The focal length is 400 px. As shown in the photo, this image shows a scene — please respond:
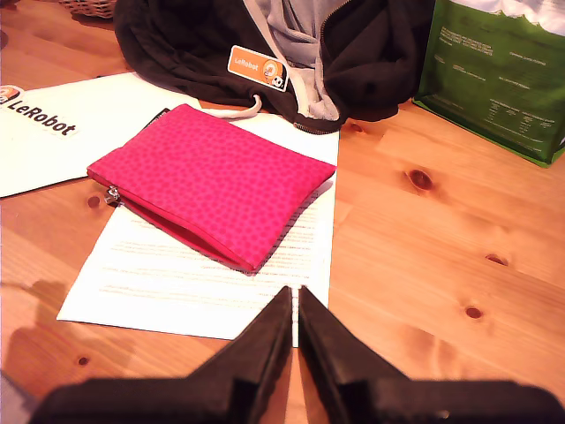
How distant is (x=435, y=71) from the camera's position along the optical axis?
1.542 feet

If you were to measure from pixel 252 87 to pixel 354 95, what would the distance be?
0.13 metres

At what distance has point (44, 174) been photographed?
16.67 inches

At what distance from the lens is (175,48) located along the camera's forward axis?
0.57m

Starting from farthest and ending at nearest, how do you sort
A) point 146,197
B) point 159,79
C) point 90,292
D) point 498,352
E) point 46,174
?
point 159,79
point 46,174
point 146,197
point 90,292
point 498,352

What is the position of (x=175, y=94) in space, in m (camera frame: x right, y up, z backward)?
(-0.150, 0.159, -0.532)

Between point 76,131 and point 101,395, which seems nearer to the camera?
point 101,395

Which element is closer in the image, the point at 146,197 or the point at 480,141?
the point at 146,197

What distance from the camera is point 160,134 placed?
0.42 metres

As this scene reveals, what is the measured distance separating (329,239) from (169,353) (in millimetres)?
164

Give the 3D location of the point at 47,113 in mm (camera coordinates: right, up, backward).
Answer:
(-300, 125, -500)

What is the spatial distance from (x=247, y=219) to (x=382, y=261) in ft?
0.41

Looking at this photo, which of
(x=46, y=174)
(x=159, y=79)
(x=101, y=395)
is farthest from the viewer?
(x=159, y=79)

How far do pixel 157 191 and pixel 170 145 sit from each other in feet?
0.19

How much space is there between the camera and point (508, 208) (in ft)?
1.29

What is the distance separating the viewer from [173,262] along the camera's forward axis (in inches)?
13.72

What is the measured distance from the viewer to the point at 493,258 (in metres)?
0.35

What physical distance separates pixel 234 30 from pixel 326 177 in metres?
0.30

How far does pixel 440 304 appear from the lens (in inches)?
12.68

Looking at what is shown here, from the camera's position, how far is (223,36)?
1.894 ft

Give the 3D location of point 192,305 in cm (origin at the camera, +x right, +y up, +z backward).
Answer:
(-7.7, -7.3, -32.1)

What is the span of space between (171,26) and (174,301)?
421mm

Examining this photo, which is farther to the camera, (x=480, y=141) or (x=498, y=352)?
(x=480, y=141)
